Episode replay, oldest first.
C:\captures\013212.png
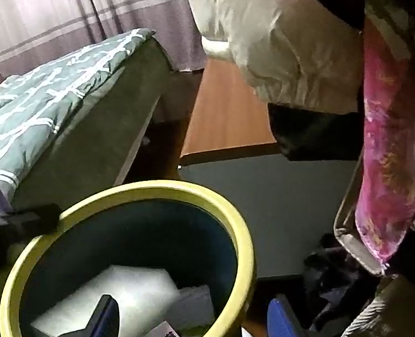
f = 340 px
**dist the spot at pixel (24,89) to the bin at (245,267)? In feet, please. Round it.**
about 6 feet

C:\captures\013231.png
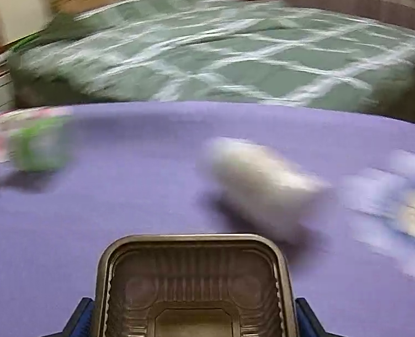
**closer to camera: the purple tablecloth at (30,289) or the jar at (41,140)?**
the purple tablecloth

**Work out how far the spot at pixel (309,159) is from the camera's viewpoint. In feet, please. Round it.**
about 1 foot

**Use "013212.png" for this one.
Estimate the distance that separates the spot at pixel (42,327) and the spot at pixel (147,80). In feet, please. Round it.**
about 5 feet

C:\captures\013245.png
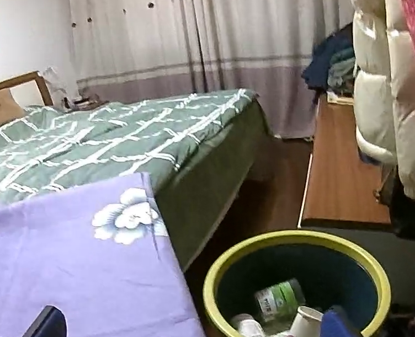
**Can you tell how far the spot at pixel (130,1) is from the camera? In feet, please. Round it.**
about 10 feet

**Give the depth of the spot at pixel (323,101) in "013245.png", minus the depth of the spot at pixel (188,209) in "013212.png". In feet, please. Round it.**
5 feet

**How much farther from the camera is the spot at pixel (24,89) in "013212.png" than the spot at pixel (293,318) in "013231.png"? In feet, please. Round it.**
5 feet

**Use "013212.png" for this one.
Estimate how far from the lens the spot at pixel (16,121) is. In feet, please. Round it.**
about 4 feet

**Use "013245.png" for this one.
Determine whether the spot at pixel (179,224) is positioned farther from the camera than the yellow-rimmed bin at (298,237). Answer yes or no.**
yes

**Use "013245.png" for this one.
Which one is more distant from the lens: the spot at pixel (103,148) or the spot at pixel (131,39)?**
the spot at pixel (131,39)

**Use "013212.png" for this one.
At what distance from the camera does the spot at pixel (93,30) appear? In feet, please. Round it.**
about 9 feet

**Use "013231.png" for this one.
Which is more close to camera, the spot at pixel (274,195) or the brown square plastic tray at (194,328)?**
the brown square plastic tray at (194,328)

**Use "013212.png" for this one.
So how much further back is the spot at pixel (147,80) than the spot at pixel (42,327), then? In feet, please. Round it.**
about 5 feet

